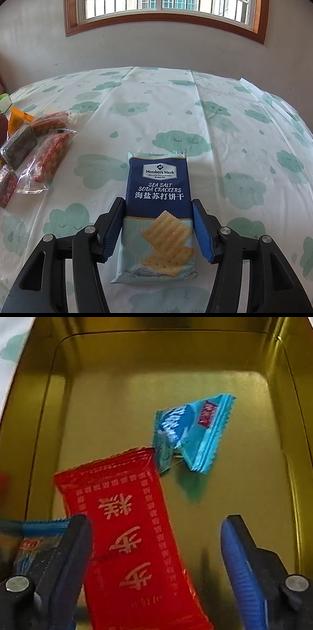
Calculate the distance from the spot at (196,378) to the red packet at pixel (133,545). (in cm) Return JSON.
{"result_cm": 12.1}
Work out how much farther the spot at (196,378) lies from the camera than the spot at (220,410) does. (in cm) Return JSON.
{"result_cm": 5.3}
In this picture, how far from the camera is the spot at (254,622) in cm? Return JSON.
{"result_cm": 7.8}
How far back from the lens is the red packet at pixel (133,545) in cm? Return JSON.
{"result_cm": 16.1}
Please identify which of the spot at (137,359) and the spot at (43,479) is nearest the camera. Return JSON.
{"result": "spot at (43,479)"}
